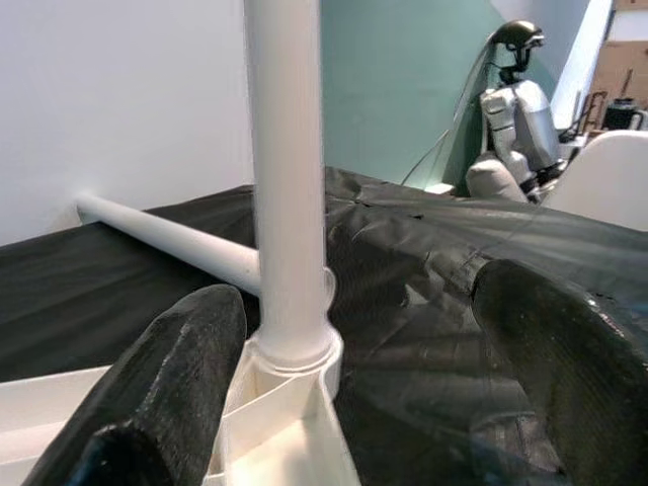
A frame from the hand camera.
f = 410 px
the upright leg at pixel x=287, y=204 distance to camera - 8.5 in
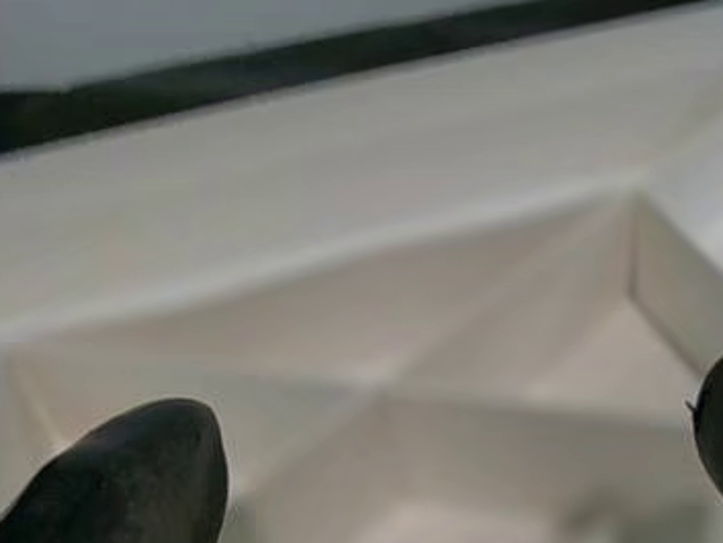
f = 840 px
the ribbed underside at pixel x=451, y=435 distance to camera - 7.4 in
